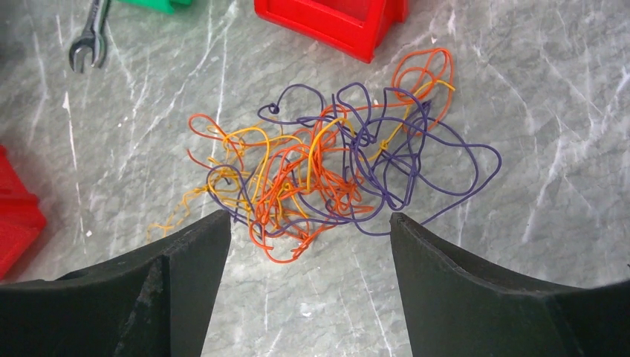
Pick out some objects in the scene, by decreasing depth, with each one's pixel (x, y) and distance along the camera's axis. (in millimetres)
metal wrench: [91, 38], 380 mm
red plastic bin: [21, 221], 325 mm
purple string: [405, 159], 266 mm
red plastic bin: [356, 28], 244 mm

